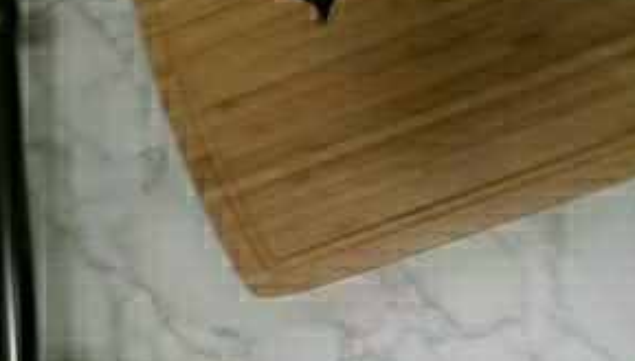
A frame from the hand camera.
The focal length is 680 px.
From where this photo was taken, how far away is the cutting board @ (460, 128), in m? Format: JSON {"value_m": 0.396}
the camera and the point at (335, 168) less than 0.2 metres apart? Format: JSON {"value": false}
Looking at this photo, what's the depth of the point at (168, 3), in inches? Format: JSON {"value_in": 17.6}
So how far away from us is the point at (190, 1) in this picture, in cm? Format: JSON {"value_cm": 44.4}
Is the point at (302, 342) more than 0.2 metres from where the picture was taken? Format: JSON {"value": true}
